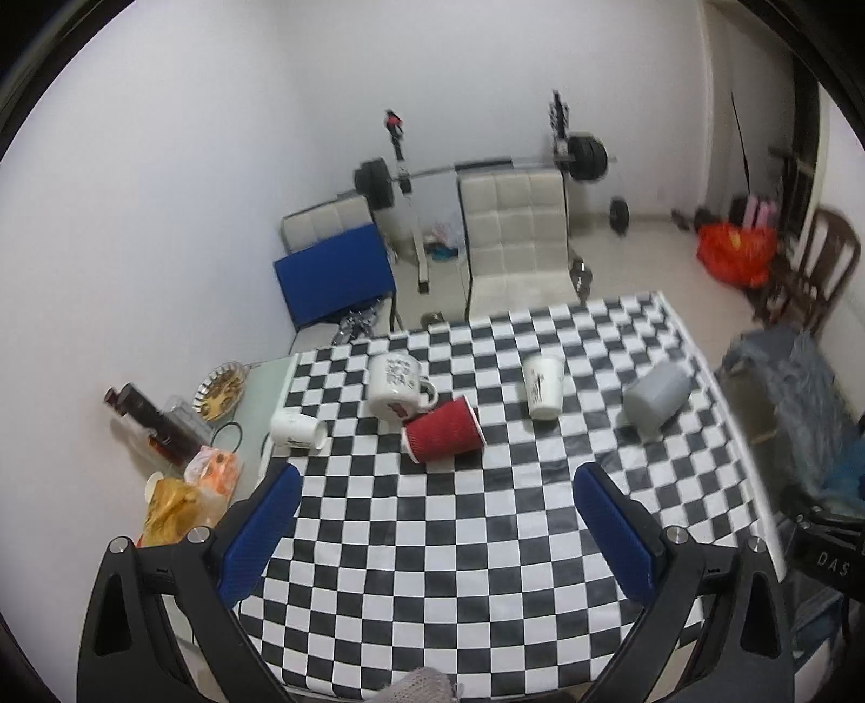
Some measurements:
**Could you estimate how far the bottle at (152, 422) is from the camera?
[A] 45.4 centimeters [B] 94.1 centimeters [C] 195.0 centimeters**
A

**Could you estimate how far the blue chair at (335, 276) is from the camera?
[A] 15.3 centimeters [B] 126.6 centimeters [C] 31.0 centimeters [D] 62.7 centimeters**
B

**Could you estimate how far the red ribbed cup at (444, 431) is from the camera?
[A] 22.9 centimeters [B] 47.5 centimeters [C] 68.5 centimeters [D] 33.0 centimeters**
B

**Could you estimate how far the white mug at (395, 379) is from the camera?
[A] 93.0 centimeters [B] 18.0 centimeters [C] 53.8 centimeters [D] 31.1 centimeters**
C

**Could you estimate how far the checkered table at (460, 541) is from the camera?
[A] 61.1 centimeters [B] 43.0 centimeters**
B

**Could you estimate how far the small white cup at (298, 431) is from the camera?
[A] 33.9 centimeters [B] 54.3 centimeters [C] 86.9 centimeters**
B

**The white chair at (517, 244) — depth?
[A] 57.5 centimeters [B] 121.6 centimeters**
B

